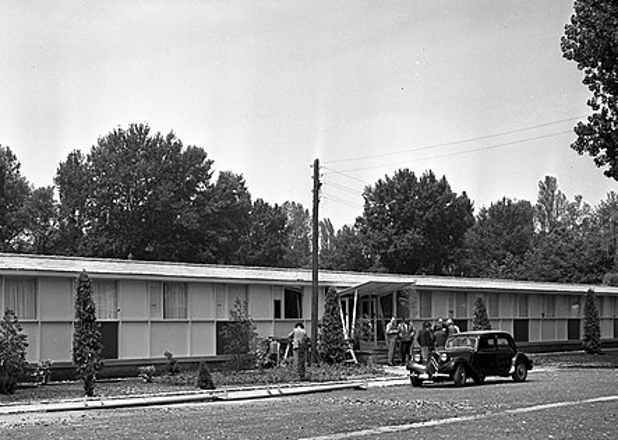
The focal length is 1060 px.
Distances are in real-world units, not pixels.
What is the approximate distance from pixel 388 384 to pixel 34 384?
10038mm

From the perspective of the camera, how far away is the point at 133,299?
33.1 metres

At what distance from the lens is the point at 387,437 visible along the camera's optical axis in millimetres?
16827

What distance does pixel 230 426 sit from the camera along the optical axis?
61.4ft

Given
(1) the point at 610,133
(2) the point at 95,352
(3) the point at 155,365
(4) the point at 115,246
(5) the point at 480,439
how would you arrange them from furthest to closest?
(4) the point at 115,246
(1) the point at 610,133
(3) the point at 155,365
(2) the point at 95,352
(5) the point at 480,439

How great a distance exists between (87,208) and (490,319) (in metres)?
38.9

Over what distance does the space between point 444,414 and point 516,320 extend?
30821 millimetres

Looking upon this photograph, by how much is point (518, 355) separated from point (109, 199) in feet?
166

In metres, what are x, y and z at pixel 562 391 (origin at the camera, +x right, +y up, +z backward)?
(6.31, -4.28, -27.11)

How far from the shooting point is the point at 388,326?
131 ft

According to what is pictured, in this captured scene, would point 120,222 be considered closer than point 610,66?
No

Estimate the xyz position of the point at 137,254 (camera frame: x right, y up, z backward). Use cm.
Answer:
(-1257, -256, -7705)

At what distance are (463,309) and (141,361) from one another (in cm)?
1878

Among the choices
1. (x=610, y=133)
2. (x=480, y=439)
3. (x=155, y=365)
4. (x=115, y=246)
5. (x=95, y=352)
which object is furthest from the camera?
(x=115, y=246)

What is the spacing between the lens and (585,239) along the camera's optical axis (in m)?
81.2

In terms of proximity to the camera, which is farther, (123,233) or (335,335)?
(123,233)

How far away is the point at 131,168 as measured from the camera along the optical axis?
77.0 metres

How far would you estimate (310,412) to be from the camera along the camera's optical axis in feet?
69.9

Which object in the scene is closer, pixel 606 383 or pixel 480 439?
pixel 480 439

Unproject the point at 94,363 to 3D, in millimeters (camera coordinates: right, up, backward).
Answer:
(-5609, -3759, -27381)

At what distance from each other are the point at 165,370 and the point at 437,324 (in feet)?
32.0

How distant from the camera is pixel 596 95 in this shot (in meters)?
40.5

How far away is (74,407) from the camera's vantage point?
22.8 m
